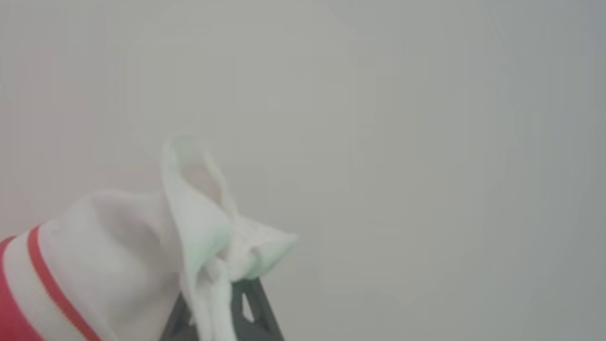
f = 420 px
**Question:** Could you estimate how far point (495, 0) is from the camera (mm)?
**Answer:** 292 mm

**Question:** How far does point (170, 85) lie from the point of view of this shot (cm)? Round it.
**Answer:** 26 cm

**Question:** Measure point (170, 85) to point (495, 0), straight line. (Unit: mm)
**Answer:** 210 mm

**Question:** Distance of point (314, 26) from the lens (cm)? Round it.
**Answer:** 28 cm

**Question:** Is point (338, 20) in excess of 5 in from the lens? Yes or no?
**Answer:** yes

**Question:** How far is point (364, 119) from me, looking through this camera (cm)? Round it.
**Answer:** 28 cm

